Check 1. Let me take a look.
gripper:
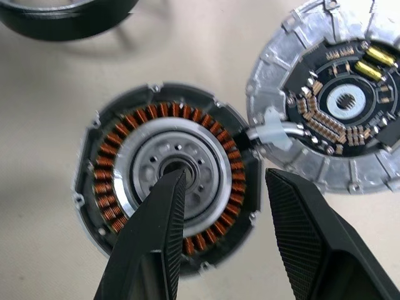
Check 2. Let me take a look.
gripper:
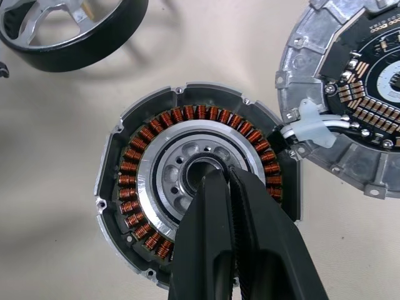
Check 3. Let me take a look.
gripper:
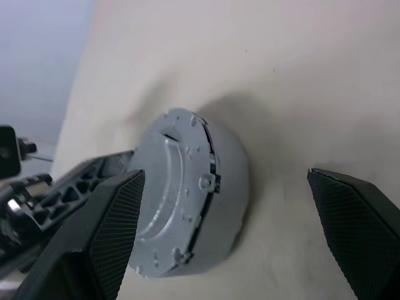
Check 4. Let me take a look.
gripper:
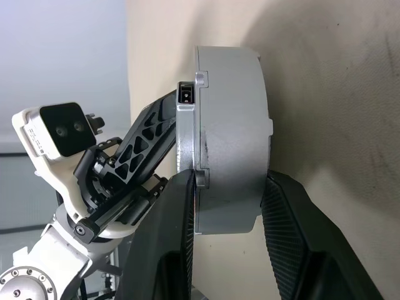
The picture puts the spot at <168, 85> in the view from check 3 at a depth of 8.7 inches.
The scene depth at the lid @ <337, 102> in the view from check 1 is 4.7 inches.
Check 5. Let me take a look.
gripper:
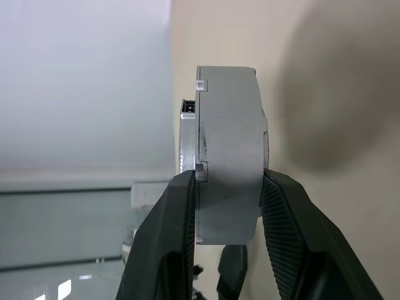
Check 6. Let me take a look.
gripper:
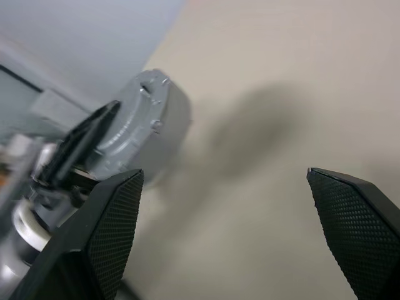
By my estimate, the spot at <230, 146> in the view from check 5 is 3.5 inches from the camera.
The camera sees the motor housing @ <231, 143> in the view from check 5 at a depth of 3.5 inches.
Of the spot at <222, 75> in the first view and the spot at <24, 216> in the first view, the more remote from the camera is the spot at <222, 75> in the first view.
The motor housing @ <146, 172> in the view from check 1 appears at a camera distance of 4.6 inches.
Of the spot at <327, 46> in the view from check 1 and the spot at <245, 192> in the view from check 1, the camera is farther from the spot at <245, 192> in the view from check 1.
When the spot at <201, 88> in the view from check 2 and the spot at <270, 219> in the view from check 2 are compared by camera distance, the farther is the spot at <201, 88> in the view from check 2.
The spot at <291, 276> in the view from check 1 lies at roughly 2.7 inches from the camera.
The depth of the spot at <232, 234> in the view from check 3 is 4.7 inches.
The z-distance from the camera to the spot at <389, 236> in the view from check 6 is 2.4 inches.
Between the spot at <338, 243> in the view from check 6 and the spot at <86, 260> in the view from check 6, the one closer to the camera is the spot at <86, 260> in the view from check 6.
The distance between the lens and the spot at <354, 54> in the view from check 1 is 4.4 inches.
